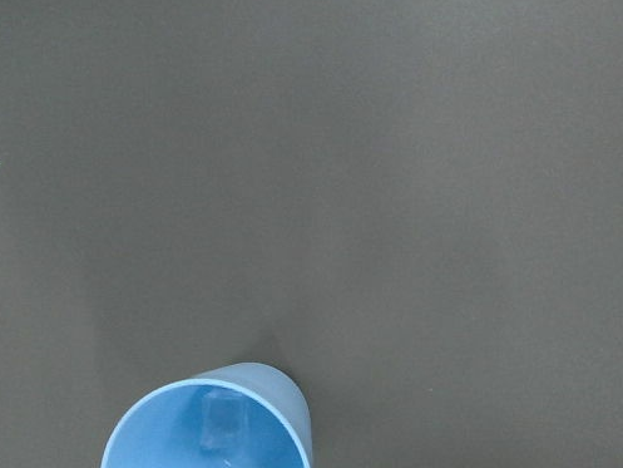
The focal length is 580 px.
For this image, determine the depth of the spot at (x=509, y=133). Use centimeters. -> The z-distance from the camera to the spot at (x=509, y=133) is 27.2cm.
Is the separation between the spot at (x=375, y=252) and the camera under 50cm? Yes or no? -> yes
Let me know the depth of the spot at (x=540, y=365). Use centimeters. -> The range from the camera to the spot at (x=540, y=365) is 26.8cm.
